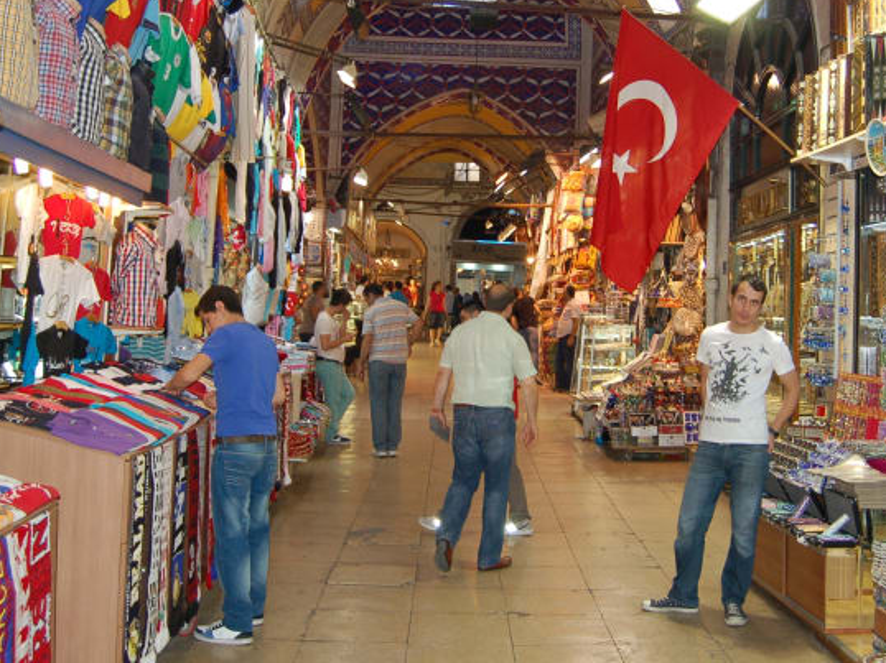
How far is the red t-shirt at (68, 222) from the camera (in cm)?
432.0
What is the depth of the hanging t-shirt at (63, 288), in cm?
427.3
